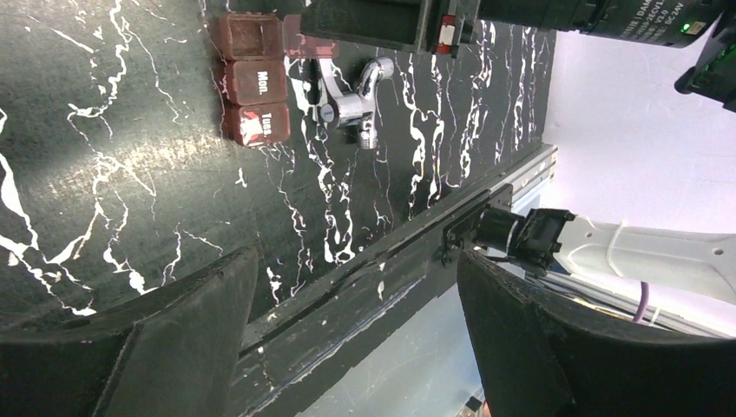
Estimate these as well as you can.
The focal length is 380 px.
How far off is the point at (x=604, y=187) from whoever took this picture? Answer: The point at (x=604, y=187) sits about 0.717 meters away.
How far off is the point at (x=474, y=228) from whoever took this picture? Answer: The point at (x=474, y=228) sits about 0.580 meters away.
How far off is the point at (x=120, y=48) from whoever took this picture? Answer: The point at (x=120, y=48) sits about 0.212 meters away.
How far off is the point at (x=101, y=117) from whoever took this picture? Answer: The point at (x=101, y=117) sits about 0.215 meters away.
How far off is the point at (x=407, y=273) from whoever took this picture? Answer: The point at (x=407, y=273) sits about 0.500 meters away.
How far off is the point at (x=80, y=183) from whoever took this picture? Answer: The point at (x=80, y=183) sits about 0.216 meters away.
